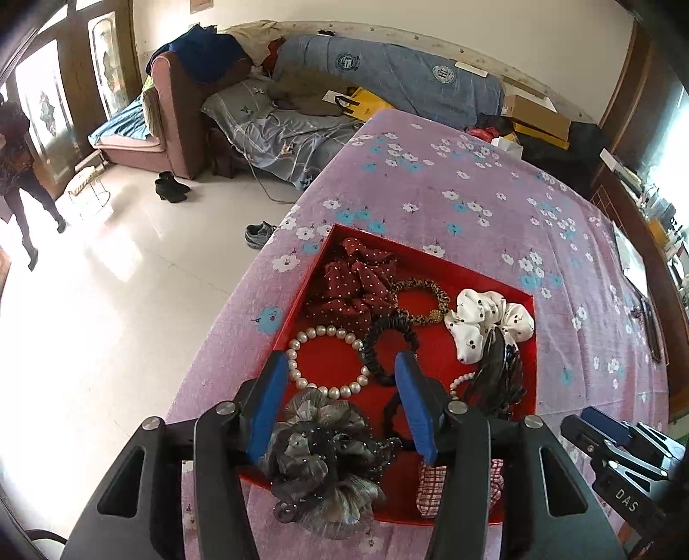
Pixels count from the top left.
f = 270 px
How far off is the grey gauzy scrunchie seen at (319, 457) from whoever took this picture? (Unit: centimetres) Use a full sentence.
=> The grey gauzy scrunchie seen at (319, 457) appears at a camera distance of 12.8cm.
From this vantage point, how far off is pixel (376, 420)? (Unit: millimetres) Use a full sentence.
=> The estimated depth of pixel (376, 420) from the camera is 193mm.
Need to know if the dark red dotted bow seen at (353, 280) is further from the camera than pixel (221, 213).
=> No
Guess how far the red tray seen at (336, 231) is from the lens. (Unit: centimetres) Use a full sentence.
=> The estimated depth of the red tray seen at (336, 231) from the camera is 25.9cm.
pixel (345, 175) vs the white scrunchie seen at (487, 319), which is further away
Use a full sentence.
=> Of pixel (345, 175) and the white scrunchie seen at (487, 319), the more remote from the camera is pixel (345, 175).
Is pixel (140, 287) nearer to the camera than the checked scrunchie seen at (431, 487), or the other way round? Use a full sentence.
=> Of the two, the checked scrunchie seen at (431, 487) and pixel (140, 287), the one nearest the camera is the checked scrunchie seen at (431, 487).
